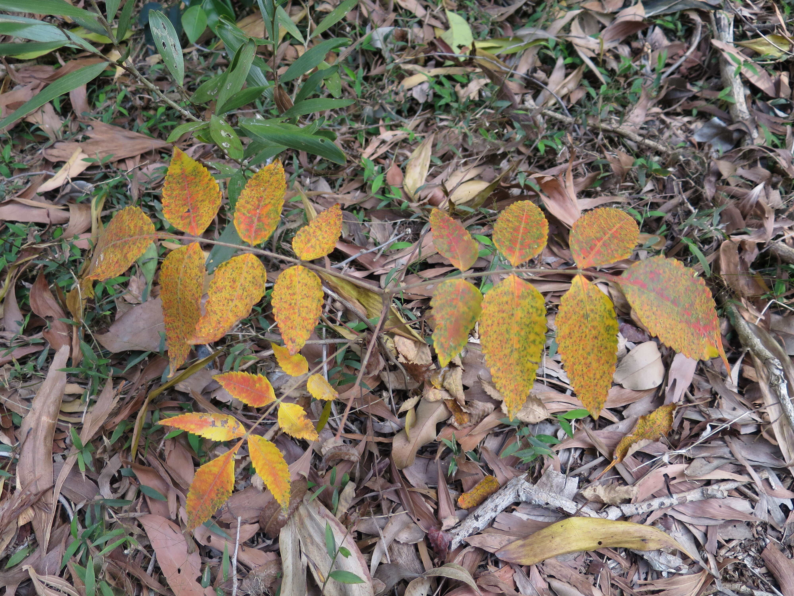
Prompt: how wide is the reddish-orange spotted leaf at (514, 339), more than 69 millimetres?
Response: no

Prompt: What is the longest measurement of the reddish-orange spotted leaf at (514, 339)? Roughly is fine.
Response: approximately 90 millimetres

